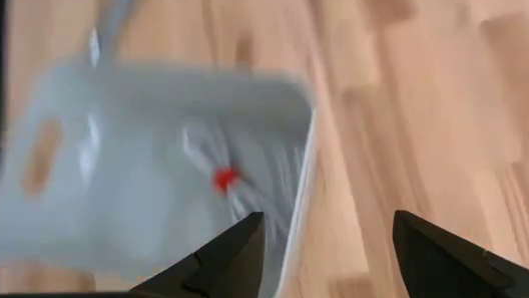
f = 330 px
Would the hand remain short of the pale grey bin at [66, 218] following a 20 cm forward move along its axis? Write 1 for yes and 0 for no.
0

What lateral offset separates the pale grey bin at [66, 218] from the gripper's fingertips?
The arm's lateral step to align the jaws with the pale grey bin at [66, 218] is 22.4 cm left.

